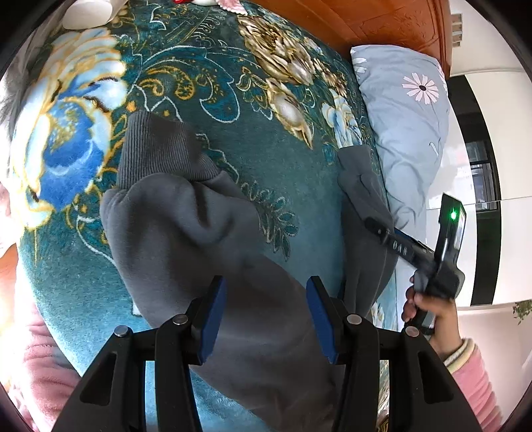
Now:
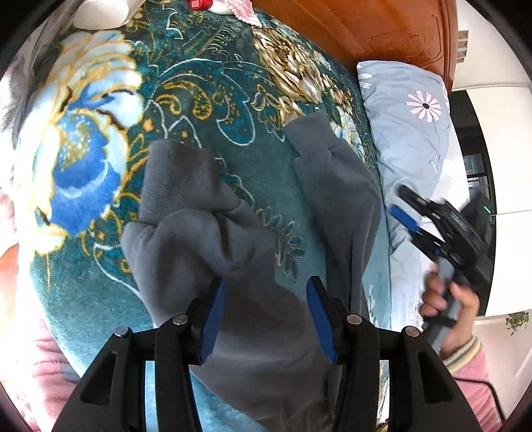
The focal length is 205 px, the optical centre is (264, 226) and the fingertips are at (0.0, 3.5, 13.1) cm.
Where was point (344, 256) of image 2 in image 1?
[341, 235]
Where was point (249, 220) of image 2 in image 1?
[230, 190]
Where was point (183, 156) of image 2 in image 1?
[159, 126]
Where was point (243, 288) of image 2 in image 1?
[227, 261]
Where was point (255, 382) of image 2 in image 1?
[245, 367]
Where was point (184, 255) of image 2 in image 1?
[155, 218]
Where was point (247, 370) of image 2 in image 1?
[235, 352]
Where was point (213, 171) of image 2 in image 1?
[191, 142]
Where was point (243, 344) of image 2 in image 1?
[228, 321]
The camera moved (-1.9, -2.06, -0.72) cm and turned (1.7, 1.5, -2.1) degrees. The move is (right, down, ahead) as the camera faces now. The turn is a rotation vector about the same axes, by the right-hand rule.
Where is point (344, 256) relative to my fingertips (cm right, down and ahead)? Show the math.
In image 1: (341, 235)
Lens distortion: too large to triangulate
Depth by eye ≈ 26.7 cm
Right of the camera ≈ 11.1 cm
Down from the camera ≈ 4.1 cm
Offset = (right, down, depth) - fingertips = (11.1, 4.1, 26.7) - (0.0, 3.5, 13.1) = (11.1, 0.6, 13.6) cm
Between the fingers? no
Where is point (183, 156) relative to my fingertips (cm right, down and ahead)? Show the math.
In image 1: (159, 126)
Lens distortion: too large to triangulate
Depth by eye ≈ 12.0 cm
Right of the camera ≈ -5.3 cm
Down from the camera ≈ -4.6 cm
Offset = (right, down, depth) - fingertips = (-5.3, -4.6, 12.0) - (0.0, 3.5, 13.1) = (-5.3, -8.1, -1.1) cm
Between the fingers? no
